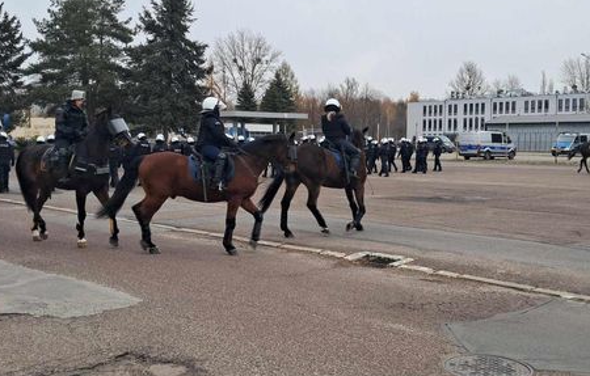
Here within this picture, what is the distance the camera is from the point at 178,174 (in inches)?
401

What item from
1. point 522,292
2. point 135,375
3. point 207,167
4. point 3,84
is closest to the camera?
point 135,375

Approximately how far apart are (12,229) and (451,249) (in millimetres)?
8168

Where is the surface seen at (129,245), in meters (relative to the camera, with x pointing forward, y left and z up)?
(10.99, 2.69, -0.93)

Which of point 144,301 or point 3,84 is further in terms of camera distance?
point 3,84

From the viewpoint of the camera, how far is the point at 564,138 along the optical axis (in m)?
65.5

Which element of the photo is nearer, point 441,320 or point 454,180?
point 441,320

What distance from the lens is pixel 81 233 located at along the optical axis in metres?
10.9

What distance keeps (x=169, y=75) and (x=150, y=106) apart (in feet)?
9.94

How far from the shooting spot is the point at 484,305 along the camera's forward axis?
276 inches

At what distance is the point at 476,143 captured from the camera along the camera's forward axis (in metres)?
55.6

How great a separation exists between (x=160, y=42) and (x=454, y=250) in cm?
4542

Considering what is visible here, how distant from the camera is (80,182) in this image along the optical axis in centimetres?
1115

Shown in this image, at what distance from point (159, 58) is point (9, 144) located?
1203 inches

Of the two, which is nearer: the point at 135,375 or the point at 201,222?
the point at 135,375

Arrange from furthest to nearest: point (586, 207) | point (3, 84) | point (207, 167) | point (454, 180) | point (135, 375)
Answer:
point (3, 84), point (454, 180), point (586, 207), point (207, 167), point (135, 375)

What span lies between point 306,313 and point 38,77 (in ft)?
185

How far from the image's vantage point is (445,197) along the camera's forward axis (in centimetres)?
2013

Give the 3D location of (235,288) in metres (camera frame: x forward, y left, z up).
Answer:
(7.69, 0.68, -1.15)

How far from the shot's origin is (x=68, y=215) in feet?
51.1

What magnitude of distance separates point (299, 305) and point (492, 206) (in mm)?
11653

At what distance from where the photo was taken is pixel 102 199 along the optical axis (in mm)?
11419

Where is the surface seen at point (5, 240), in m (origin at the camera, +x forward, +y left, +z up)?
(11.46, 4.84, -0.87)
